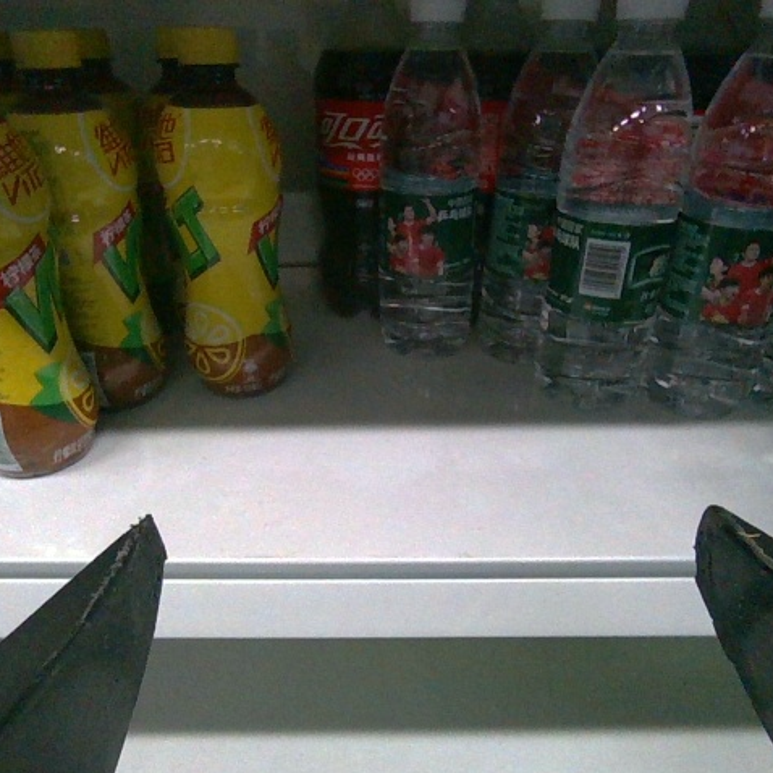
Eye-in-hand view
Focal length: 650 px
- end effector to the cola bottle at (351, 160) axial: 396 mm
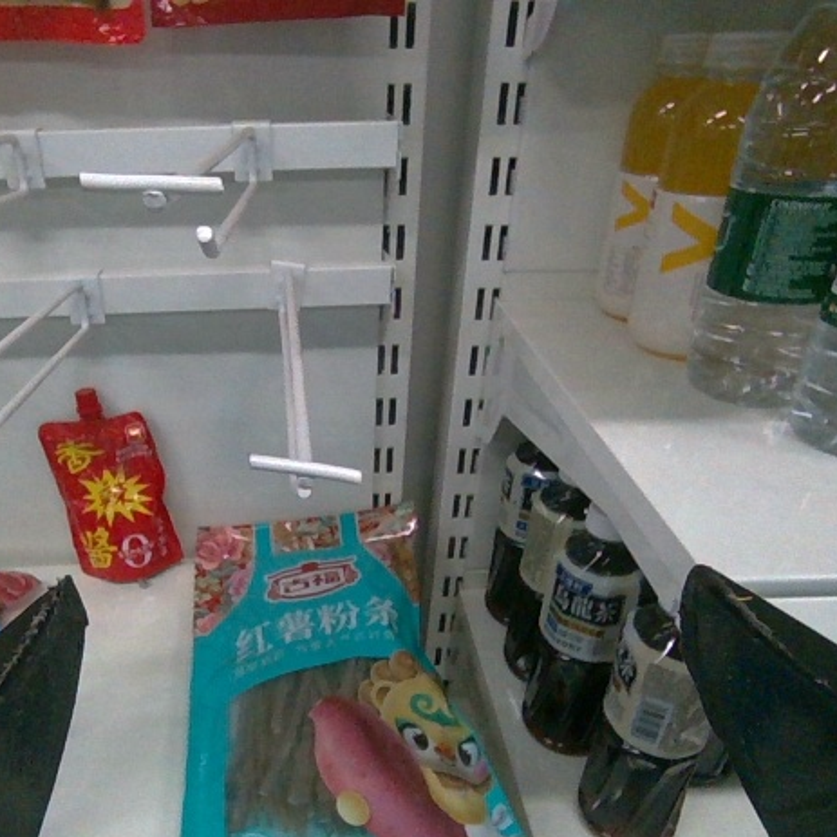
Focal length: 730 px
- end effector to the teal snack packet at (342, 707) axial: 239 mm
